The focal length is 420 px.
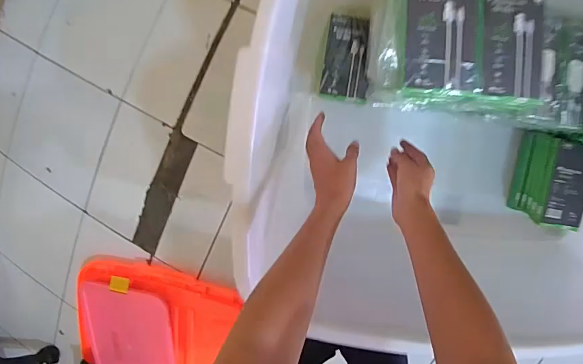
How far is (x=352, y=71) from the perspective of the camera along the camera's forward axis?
2.435ft

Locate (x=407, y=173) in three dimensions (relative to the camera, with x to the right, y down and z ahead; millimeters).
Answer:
(141, -9, 500)

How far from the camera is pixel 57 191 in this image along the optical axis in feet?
3.06

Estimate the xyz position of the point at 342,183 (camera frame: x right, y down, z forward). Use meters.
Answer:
(0.060, 0.002, 0.487)

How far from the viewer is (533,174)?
68.5 cm

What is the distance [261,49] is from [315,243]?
0.21 metres

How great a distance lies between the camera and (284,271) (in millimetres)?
354

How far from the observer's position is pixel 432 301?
37.2 centimetres

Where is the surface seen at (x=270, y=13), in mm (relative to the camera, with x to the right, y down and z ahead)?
(-24, -181, 426)

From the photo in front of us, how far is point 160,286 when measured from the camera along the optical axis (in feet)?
3.08

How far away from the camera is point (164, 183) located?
907 mm

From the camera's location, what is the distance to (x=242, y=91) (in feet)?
1.45

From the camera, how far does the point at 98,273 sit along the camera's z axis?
0.95 meters
